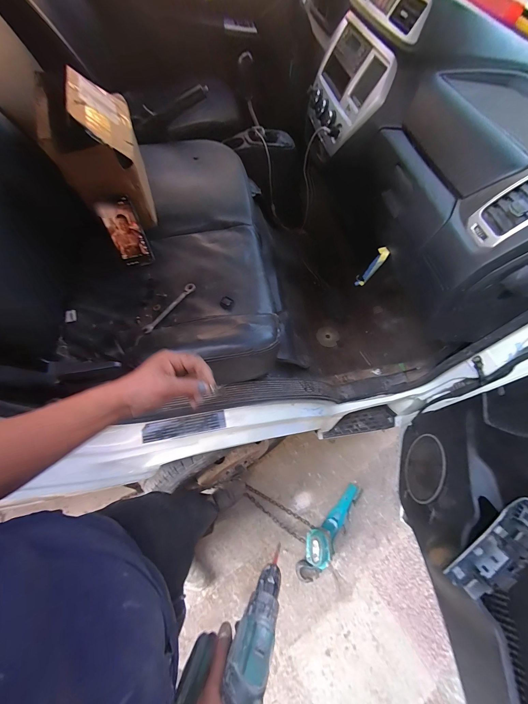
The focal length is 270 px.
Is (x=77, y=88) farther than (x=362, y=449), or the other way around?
(x=362, y=449)

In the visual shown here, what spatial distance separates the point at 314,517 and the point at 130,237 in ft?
4.240

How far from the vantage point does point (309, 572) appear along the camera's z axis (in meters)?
1.103

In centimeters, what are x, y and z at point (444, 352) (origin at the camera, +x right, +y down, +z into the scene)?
(51.6, 0.0, 77.4)

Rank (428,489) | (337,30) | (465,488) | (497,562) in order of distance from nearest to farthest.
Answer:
1. (497,562)
2. (465,488)
3. (428,489)
4. (337,30)

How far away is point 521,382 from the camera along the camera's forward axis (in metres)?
0.524

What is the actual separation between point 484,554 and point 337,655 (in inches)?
39.98

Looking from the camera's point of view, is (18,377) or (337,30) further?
(337,30)

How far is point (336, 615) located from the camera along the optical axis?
3.500 ft

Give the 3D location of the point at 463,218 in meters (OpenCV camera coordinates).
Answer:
(0.350, -0.234, 0.476)

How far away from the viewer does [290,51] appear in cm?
91.4

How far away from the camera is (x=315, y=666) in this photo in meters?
0.996

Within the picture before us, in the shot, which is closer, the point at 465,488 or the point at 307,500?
the point at 465,488

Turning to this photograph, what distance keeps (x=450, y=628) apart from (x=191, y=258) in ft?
3.107

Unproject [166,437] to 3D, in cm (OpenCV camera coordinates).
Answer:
(-23.8, 20.8, 66.3)

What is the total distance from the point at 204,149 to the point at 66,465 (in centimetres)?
100.4

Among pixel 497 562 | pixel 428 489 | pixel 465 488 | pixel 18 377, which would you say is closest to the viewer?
pixel 497 562

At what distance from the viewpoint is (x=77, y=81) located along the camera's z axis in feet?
1.967

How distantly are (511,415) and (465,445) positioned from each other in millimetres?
118

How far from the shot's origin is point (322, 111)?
2.581 ft

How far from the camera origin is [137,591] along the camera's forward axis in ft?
1.004

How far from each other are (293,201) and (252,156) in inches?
8.11

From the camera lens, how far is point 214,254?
71.1cm
